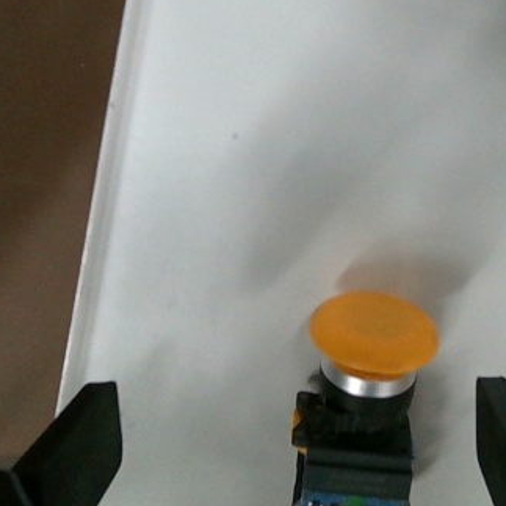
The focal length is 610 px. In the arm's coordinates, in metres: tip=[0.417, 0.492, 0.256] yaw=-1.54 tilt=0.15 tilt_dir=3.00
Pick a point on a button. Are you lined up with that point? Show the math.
Button: at (365, 393)
Going straight down, the gripper lands at: (305, 335)
Gap right in the picture ≈ 0.019 m
Gap up in the picture ≈ -0.014 m
Picture right, in the arm's axes = (cos(yaw), sin(yaw)) = (cos(-1.54), sin(-1.54)) = (0.031, -1.000)
Picture up, in the arm's axes = (-sin(yaw), cos(yaw)) = (1.000, 0.031)
Move = gap right × picture right + gap up × picture up = 0.019 × (0.031, -1.000) + (-0.014) × (1.000, 0.031) = (-0.013, -0.019) m
New position = tip + move = (0.417, 0.492) + (-0.013, -0.019) = (0.404, 0.473) m
Length of the move = √((-0.013)² + (-0.019)²) = 0.023 m
Lined up (within 0.02 m)? 0.023 ≥ 0.02, so no
